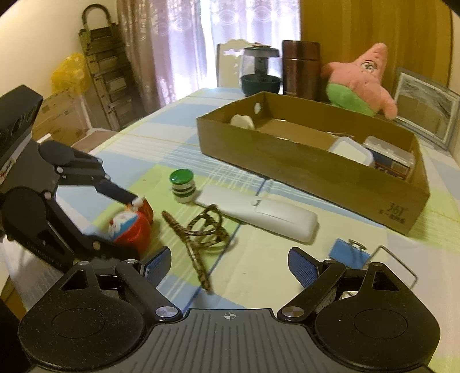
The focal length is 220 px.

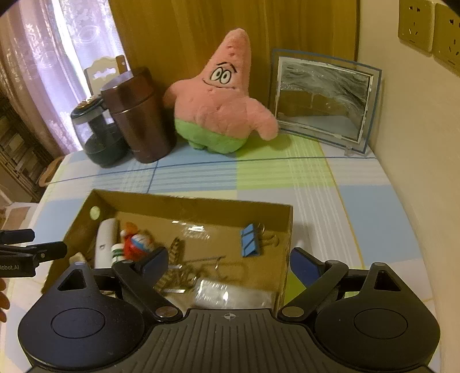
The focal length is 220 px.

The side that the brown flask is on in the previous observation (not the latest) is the right.
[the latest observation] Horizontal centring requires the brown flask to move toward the right.
